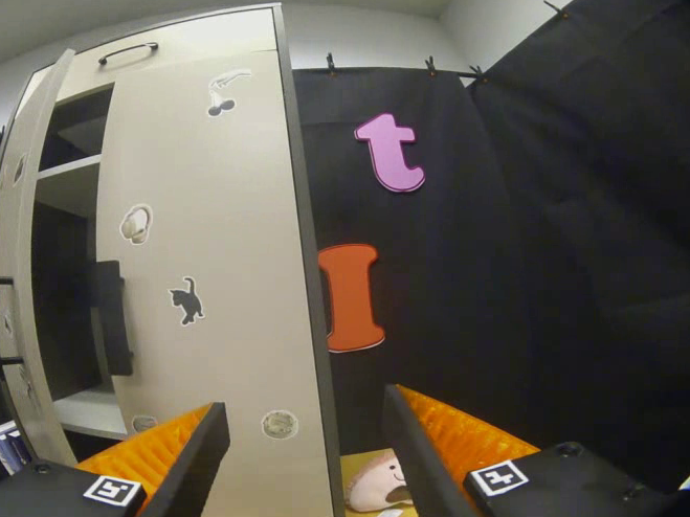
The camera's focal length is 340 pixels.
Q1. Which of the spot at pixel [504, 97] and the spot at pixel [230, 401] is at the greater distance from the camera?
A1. The spot at pixel [504, 97].

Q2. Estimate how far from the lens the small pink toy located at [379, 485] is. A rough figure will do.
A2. 607 mm.

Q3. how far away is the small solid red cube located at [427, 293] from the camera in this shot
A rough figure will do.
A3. Small solid red cube not found.

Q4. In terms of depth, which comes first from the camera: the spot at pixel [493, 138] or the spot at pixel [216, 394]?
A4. The spot at pixel [216, 394].

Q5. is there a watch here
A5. No.

